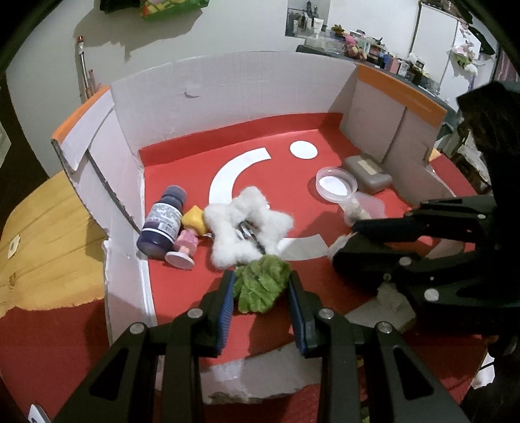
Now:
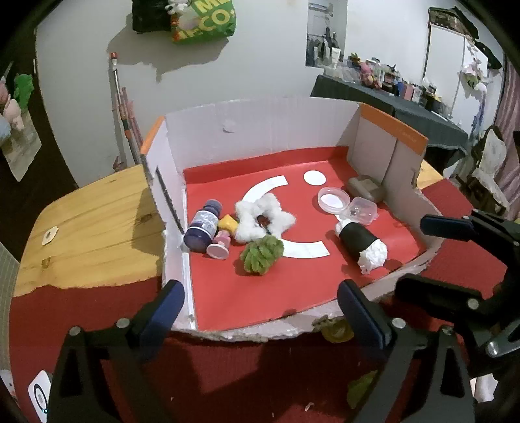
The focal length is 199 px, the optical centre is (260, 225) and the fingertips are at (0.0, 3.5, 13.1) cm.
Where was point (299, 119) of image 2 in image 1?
[282, 78]
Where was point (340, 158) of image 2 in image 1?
[333, 127]
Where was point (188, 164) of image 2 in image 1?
[143, 141]
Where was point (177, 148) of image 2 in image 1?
[128, 122]
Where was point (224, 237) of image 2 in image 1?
[188, 241]
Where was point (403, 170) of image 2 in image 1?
[413, 145]
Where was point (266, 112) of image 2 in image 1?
[240, 69]
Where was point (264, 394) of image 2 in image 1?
out of view
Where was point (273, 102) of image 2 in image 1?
[247, 57]
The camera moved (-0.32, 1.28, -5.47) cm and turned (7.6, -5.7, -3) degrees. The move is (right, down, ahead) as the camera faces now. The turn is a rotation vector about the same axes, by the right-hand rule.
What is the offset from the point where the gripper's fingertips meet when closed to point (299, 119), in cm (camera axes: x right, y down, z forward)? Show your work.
Same point in image 1: (282, 78)
Lens distortion: too large to triangulate
Depth ≈ 24.2 cm
Right of the camera ≈ 5.4 cm
Down from the camera ≈ -14.5 cm
Offset = (right, down, depth) - fingertips = (5.4, -14.5, 24.2) - (0.0, 3.5, 13.1) = (5.4, -18.0, 11.1) cm
Would the fingertips close on that exact spot? no
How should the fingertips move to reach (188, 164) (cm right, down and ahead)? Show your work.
Same point in image 1: (143, 141)
Lens distortion: too large to triangulate
Depth ≈ 23.9 cm
Right of the camera ≈ -9.4 cm
Down from the camera ≈ -7.9 cm
Offset = (right, down, depth) - fingertips = (-9.4, -7.9, 23.9) - (0.0, 3.5, 13.1) = (-9.4, -11.4, 10.8) cm
Would the fingertips close on that exact spot? no
